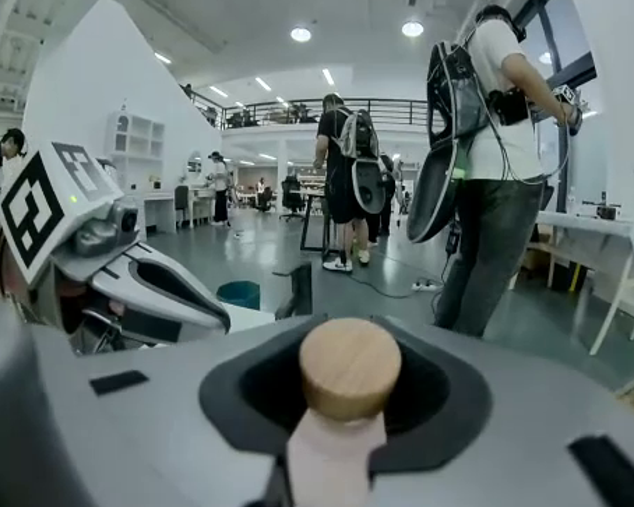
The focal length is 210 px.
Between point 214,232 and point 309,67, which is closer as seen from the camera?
point 214,232

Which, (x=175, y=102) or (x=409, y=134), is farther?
(x=409, y=134)

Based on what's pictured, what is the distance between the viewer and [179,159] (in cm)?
371.6

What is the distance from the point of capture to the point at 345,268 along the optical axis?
222.1cm

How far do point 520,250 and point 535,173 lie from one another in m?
0.314

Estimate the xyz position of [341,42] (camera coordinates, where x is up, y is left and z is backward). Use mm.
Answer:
(6043, -499, -4253)

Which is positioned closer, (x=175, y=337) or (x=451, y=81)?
(x=175, y=337)

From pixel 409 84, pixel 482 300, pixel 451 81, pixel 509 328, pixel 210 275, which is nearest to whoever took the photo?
pixel 451 81

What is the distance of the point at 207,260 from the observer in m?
2.444

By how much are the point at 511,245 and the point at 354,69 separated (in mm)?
7305

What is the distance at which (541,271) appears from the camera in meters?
1.643

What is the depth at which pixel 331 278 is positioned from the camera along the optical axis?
2064mm

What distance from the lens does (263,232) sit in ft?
12.994

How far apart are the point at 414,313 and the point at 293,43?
24.917 ft

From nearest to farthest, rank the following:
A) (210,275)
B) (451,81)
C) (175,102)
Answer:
(451,81) < (210,275) < (175,102)

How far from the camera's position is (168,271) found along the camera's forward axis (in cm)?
17.5

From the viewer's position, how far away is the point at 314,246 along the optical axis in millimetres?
2917

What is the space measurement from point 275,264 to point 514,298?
7.880ft

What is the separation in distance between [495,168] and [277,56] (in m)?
7.869

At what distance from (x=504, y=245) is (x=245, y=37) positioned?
323.25 inches

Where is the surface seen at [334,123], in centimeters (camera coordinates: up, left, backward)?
(117.5, -13.4, -168.5)

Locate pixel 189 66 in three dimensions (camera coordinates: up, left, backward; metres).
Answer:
(6.838, 5.309, -5.721)

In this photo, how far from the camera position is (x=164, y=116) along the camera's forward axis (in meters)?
3.023
